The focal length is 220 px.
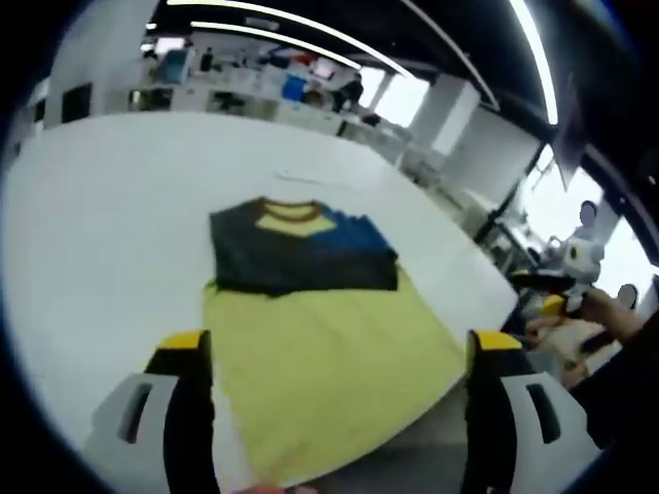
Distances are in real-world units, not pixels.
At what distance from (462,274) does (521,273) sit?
0.789 ft

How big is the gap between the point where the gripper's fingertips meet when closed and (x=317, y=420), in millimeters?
148

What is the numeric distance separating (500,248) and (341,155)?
90.49 inches

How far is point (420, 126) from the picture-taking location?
152.09 inches

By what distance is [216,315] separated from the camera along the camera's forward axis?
217 millimetres

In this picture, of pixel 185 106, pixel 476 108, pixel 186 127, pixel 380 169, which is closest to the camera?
pixel 186 127

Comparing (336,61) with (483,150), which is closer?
(483,150)

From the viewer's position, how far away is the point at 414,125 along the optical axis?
399.3cm

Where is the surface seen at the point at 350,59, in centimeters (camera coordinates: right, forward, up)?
(37.0, 460.1, 516.1)

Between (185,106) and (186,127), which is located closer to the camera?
(186,127)

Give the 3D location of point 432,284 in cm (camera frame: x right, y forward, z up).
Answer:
(21.2, 44.8, -9.6)

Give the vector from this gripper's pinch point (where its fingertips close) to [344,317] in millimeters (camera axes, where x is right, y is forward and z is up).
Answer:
(12, 170, -56)

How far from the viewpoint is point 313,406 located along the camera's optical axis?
0.185 m

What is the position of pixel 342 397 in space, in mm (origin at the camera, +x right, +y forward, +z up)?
(6, 204, -179)

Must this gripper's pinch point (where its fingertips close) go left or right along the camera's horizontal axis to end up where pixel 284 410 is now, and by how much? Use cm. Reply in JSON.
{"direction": "left", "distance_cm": 5.1}

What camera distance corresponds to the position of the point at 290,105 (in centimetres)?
197.9

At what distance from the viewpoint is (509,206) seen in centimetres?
85.3

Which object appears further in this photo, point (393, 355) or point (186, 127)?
point (186, 127)

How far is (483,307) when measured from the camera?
46.2 centimetres

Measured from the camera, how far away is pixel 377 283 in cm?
37.1

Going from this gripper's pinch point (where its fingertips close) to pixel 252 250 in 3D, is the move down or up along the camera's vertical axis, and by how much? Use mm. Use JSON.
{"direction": "up", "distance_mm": 37}

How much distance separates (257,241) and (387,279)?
0.773 ft

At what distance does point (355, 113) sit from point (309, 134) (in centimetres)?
261.5

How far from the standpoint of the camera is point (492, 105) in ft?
10.604

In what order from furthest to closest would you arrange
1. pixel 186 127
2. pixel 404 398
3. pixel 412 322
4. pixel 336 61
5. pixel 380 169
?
pixel 336 61 → pixel 380 169 → pixel 186 127 → pixel 412 322 → pixel 404 398

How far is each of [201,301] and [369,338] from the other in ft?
0.745

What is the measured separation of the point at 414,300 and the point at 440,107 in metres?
4.508
